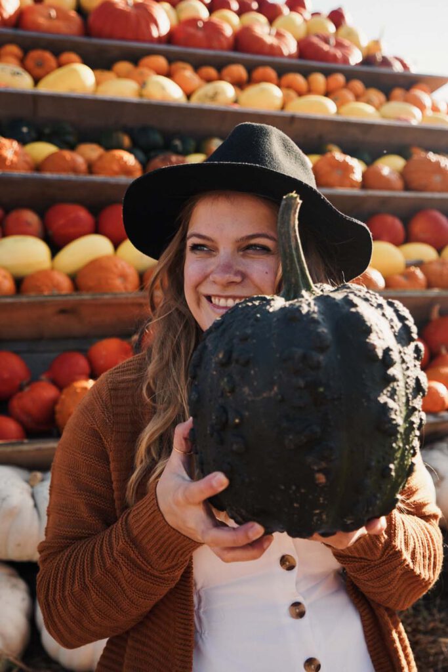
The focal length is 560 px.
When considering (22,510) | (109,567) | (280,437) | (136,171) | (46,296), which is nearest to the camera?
(280,437)

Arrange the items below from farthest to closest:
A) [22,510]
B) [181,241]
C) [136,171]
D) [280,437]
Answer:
[136,171] > [22,510] > [181,241] > [280,437]

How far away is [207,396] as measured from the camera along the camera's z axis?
1.19m

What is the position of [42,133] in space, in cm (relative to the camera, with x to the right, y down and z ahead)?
(-158, -176, 488)

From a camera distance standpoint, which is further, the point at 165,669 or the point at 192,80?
the point at 192,80

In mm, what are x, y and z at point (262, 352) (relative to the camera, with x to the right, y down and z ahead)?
(79, 34, 1137)

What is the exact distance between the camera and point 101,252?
14.5 ft

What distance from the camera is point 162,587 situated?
162 cm

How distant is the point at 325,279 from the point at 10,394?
9.31ft

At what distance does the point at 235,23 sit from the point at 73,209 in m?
3.42

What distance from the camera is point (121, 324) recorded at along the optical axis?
14.3 ft

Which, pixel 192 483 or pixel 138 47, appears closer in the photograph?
pixel 192 483

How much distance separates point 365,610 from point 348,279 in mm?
1166

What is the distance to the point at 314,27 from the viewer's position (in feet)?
22.5

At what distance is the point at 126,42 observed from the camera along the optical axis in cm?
523

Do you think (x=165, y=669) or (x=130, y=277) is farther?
(x=130, y=277)

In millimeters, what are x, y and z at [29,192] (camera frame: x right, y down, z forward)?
(-1520, -1122, 4387)

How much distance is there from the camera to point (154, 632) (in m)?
1.75

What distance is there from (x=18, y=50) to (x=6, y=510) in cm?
423

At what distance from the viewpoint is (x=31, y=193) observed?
4406 millimetres

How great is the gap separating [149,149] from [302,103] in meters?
1.60

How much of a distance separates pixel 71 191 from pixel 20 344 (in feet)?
4.16

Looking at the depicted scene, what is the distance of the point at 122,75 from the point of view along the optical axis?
5.41 m
